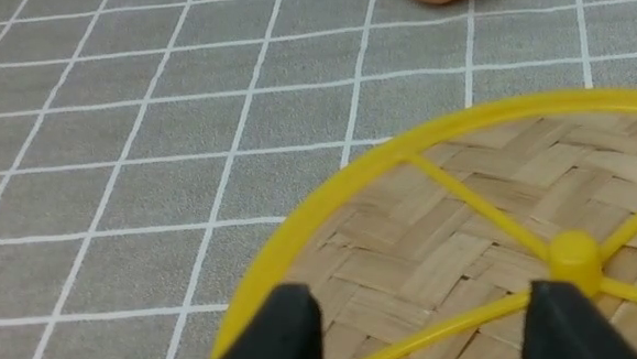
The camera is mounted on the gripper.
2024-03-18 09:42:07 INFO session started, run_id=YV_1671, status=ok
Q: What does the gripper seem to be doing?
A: It seems to be reaching towards the woven item, perhaps to pick it up, but the photo alone doesn't make that certain.
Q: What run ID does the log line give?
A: The run ID is YV_1671.
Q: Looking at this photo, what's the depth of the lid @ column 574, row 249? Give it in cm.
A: 28.3 cm
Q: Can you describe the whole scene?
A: A woven item with a yellow rim, yellow spokes and a yellow knob lies on a grey surface marked with a grid of white lines. Two dark, blurry gripper fingers show at the bottom edge, and a small part of a brownish object shows at the top.
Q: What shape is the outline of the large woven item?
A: It has a curved outline and looks round, though part of it is out of view.
